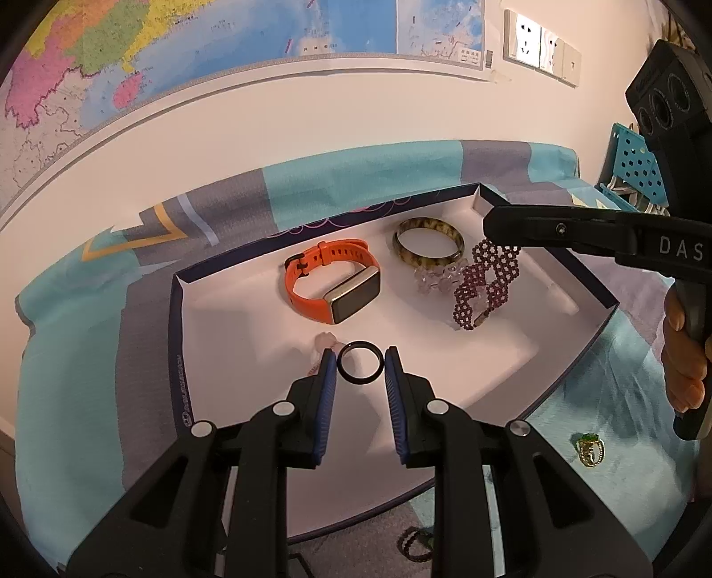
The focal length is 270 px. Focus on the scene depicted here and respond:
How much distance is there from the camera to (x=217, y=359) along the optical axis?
15.6 centimetres

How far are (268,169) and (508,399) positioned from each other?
28.6 cm

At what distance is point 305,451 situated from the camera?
65mm

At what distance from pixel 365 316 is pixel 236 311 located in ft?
0.300

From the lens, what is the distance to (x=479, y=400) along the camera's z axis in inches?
5.44

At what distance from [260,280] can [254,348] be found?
5.9 cm

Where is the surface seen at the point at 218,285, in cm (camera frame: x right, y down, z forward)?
(-10.8, -0.1, 19.1)

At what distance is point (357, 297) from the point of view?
17.3 cm

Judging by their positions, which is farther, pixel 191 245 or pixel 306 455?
pixel 191 245

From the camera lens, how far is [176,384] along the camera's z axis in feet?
0.388

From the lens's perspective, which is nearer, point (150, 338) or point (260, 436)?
point (260, 436)

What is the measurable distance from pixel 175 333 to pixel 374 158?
25.9cm

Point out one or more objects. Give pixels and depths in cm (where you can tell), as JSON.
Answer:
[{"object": "dark red beaded bracelet", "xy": [487, 285]}, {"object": "clear crystal bracelet", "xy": [434, 280]}, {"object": "tortoiseshell bangle", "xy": [430, 258]}, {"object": "white tray", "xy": [232, 338], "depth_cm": 16.7}, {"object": "gold-green ring", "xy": [590, 449]}, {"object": "thin black ring", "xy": [359, 380]}]

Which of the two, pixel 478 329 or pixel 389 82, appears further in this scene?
pixel 389 82

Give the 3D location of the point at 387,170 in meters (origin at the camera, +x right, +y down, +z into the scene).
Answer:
(0.033, -0.133, 0.293)

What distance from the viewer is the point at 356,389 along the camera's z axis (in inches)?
5.75

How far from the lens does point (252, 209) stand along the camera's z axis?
10.27 inches

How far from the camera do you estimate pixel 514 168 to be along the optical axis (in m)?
0.365
